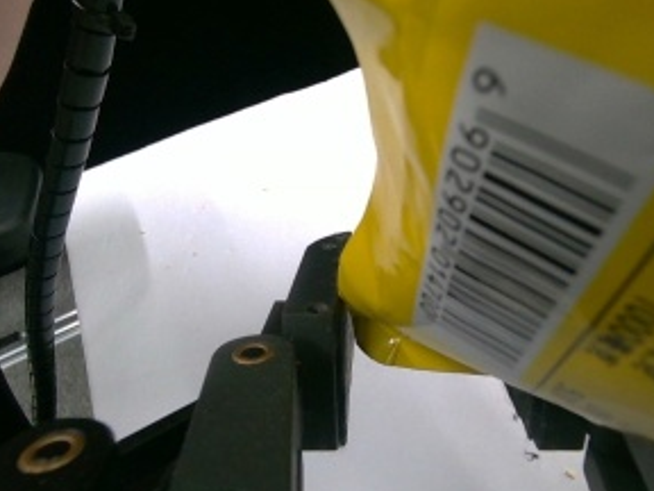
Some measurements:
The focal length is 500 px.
* **the spot at pixel (369, 448) distance from lens:** 19.6 cm
* **the spot at pixel (314, 87) distance from lens:** 40.7 cm
* **the spot at pixel (214, 135) distance from lens:** 38.7 cm
* **the spot at pixel (187, 348) distance from lens:** 25.2 cm
* **the spot at pixel (191, 176) distance from lens:** 35.4 cm
* **the spot at pixel (5, 303) distance from lens:** 131.0 cm
